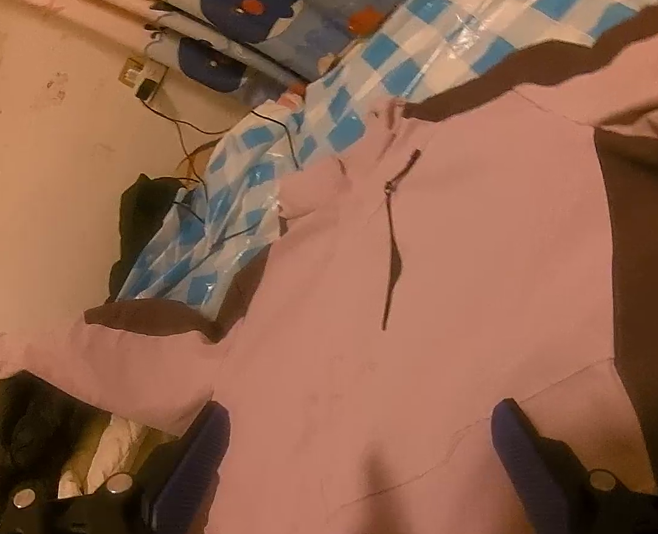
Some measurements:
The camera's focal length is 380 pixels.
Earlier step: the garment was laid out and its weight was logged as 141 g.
**Question:** dist the short dark neck zip at (x=393, y=241) to the surface at (x=346, y=199)?
**Answer:** ~129 millimetres.

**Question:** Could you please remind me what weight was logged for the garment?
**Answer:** 141 g

**Question:** Can you tell if the short dark neck zip at (x=393, y=241) is closer to the camera than the surface at (x=337, y=133)?
**Answer:** Yes.

**Question:** Compute the depth of the surface at (x=92, y=175) in camera coordinates.
**Answer:** ~1039 millimetres.

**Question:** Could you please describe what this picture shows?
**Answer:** A pink and brown long-sleeved top is spread out over a blue and white checked covering, with two dark gripper fingers at the bottom of the view and a wall with a plugged-in socket behind.

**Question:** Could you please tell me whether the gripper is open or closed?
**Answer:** The gripper is open.

**Question:** Distance of the surface at (x=315, y=3) from the lens?
**Answer:** ~735 millimetres.

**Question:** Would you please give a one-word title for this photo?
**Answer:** Garment

